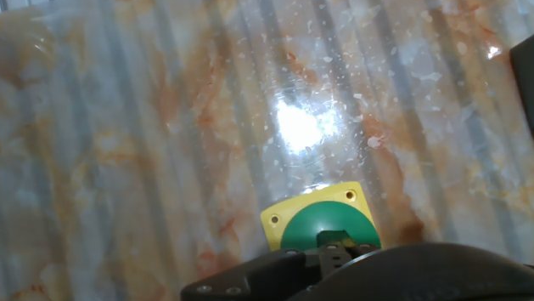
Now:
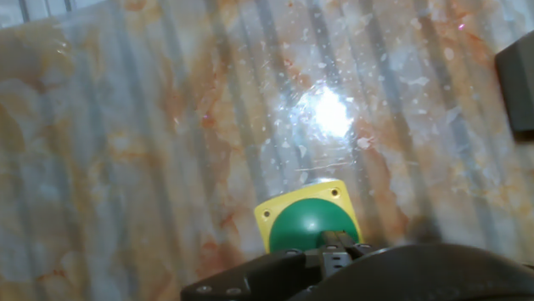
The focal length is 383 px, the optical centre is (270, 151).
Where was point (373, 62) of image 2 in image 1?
[382, 56]
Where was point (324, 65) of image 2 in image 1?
[330, 59]
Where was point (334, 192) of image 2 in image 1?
[348, 195]
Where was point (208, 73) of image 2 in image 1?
[205, 68]
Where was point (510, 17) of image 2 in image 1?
[525, 10]
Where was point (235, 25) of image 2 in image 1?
[234, 17]
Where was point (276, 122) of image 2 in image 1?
[278, 121]
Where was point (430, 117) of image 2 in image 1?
[444, 115]
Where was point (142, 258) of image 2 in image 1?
[131, 270]
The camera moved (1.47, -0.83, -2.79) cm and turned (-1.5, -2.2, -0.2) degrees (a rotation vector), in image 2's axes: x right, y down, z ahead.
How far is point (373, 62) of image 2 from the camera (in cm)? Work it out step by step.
Same point in image 1: (382, 56)
Lens distortion: small
Corrected for the turn = (382, 56) rotated by (1.5, 2.2, 0.2) degrees = (399, 44)
Disparity in x = 399 − 373 = 26 px
Pixels from centre = 399 − 270 = 129 px
Depth = (focal length × move right − pixels from centre × move ahead) / disparity = (383 × 1.47 − 129 × (-2.79)) / 26 = (563.01 − (-359.91)) / 26 = 922.92 / 26 = 35.5 cm
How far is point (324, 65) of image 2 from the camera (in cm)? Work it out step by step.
Same point in image 1: (330, 59)
Lens distortion: small
Corrected for the turn = (330, 59) rotated by (1.5, 2.2, 0.2) degrees = (346, 48)
Disparity in x = 346 − 324 = 22 px
Pixels from centre = 346 − 270 = 76 px
Depth = (focal length × move right − pixels from centre × move ahead) / disparity = (383 × 1.47 − 76 × (-2.79)) / 22 = (563.01 − (-212.04)) / 22 = 775.05 / 22 = 35.2 cm
